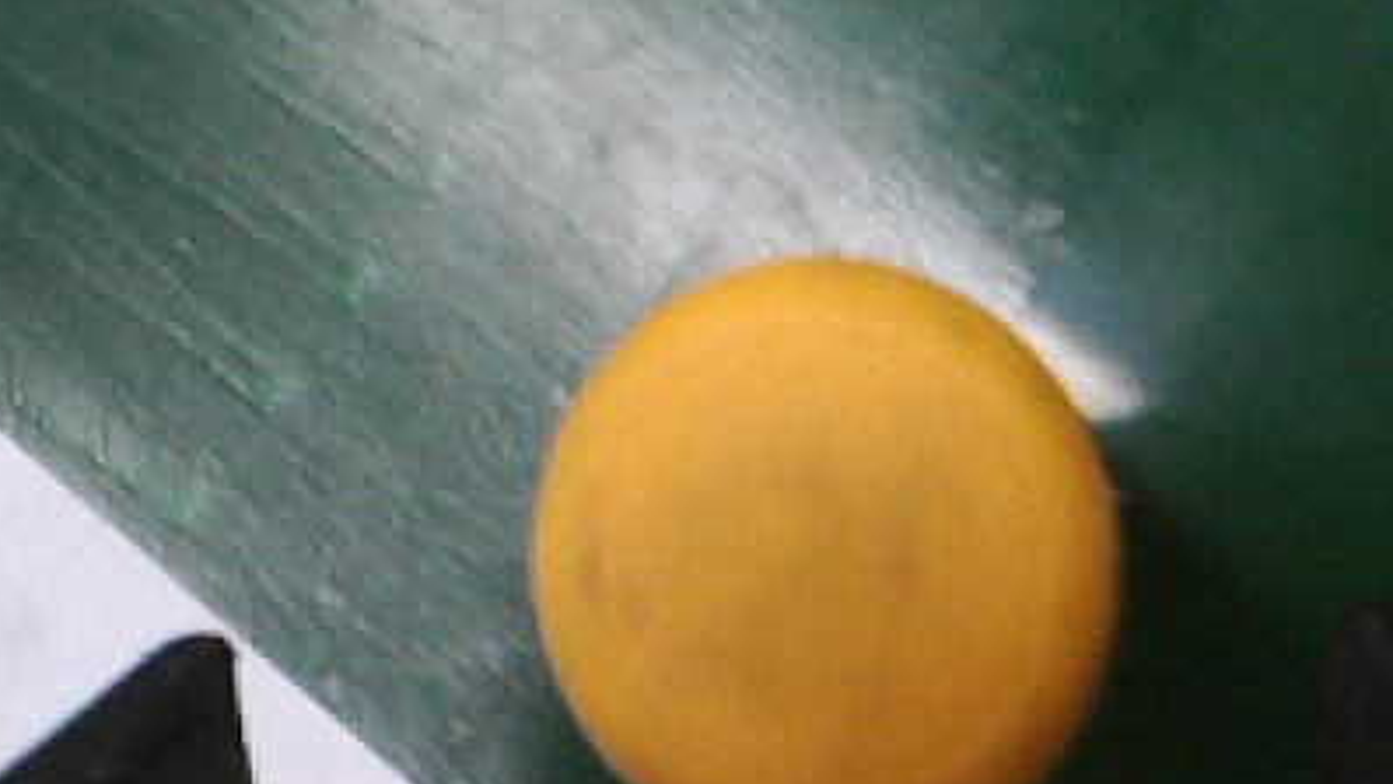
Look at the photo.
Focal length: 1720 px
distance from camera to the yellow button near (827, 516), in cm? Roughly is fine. 11 cm
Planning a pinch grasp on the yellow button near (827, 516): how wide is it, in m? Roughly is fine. 0.04 m
